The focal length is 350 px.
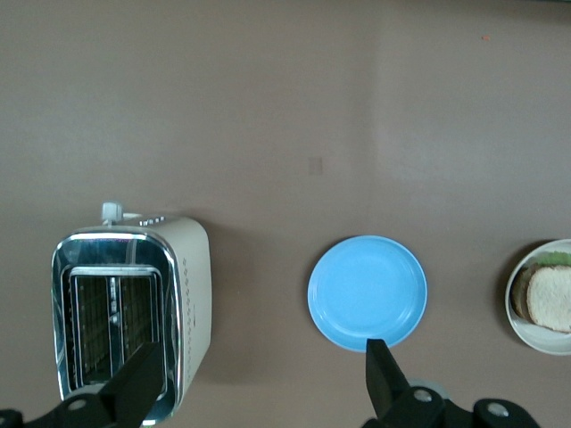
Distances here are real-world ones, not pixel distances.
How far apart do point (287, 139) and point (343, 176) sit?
0.11m

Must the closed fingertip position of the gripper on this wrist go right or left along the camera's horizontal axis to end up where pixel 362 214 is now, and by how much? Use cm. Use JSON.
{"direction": "right", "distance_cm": 13.5}

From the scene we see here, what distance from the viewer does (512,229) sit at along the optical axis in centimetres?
58.3

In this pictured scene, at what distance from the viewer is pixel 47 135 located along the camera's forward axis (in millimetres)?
566

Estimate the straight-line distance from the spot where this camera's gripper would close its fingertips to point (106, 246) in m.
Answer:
0.31

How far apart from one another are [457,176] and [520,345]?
1.060 feet

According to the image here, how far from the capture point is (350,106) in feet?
1.84

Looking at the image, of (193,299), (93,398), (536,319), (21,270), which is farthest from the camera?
(21,270)

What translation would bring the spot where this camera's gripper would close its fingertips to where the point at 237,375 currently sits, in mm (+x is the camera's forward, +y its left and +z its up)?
(444, 79, -217)

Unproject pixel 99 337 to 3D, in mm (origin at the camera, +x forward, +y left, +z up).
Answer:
(437, 241, -153)

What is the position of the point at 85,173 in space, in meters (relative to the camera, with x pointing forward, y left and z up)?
(0.572, 0.339, 0.074)

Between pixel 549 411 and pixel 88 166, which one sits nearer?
pixel 88 166

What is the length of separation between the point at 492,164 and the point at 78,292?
638 millimetres

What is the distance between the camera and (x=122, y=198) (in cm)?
57.6

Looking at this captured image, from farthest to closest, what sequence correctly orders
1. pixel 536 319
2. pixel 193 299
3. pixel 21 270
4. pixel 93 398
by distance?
pixel 21 270 → pixel 536 319 → pixel 193 299 → pixel 93 398

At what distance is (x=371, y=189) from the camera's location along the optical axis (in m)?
0.57

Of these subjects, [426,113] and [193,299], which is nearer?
[193,299]

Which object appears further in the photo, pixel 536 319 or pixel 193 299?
pixel 536 319

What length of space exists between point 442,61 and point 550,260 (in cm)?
37.7

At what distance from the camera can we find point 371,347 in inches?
5.57

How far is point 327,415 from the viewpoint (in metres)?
0.62

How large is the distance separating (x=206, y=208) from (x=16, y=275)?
348 millimetres

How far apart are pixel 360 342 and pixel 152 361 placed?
506 millimetres

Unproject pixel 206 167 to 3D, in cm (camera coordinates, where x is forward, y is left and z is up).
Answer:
(57.2, 13.5, 8.4)

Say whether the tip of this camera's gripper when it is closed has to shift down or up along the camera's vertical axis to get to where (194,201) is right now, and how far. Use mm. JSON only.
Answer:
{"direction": "up", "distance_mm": 89}

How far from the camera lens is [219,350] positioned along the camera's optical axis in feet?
1.98

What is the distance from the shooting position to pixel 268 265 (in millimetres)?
588
